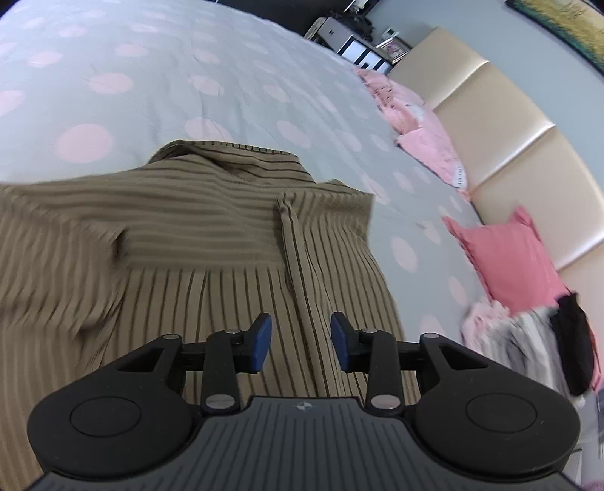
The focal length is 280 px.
Q1. Tell me how far it is between the surface at (117, 176) and the surface at (184, 51).
A1. 39.1cm

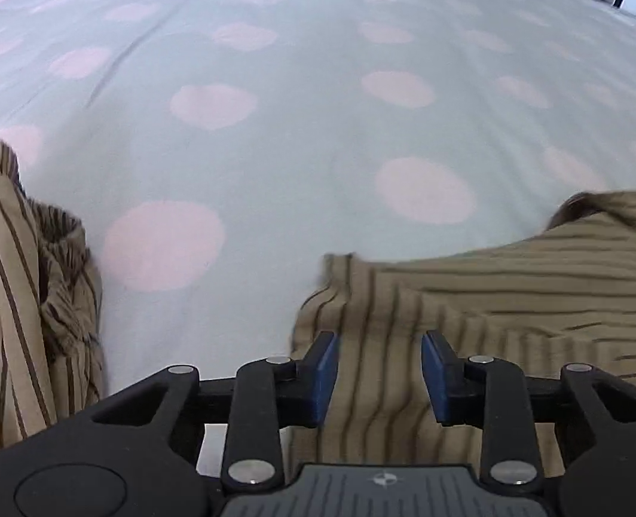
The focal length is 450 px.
Q2. Tell me how far it is between the surface at (277, 364) and the surface at (494, 407).
A2. 4.8cm

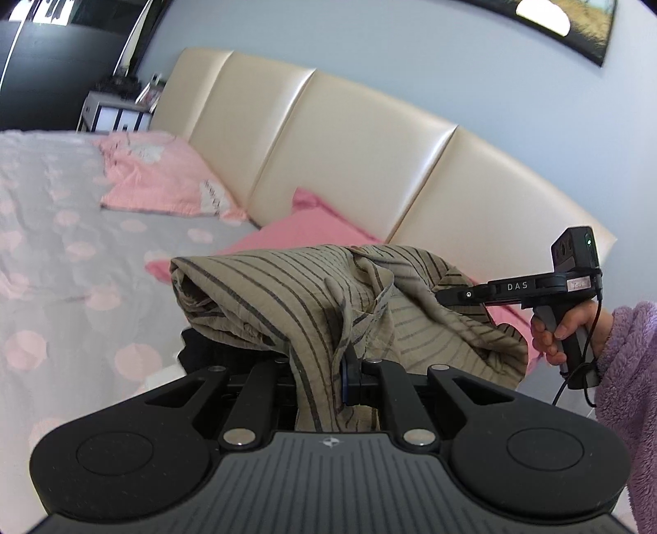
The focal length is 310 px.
Q3. Tell me how far it is between the surface at (413, 232) and the surface at (191, 496).
A3. 69.9cm

